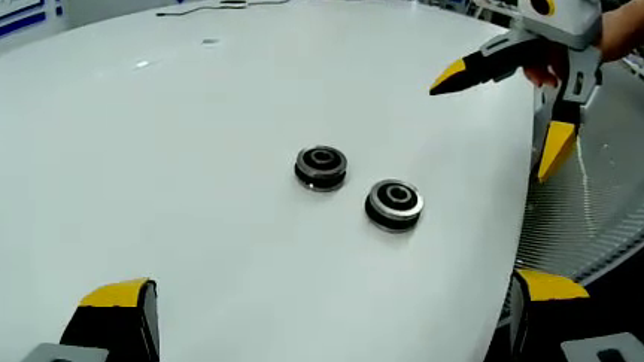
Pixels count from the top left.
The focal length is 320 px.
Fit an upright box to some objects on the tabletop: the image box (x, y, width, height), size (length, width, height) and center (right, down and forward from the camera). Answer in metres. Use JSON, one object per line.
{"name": "black metal round bearing", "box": [365, 179, 58, 53], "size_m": [0.040, 0.036, 0.022], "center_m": [0.054, 0.021, 0.236]}

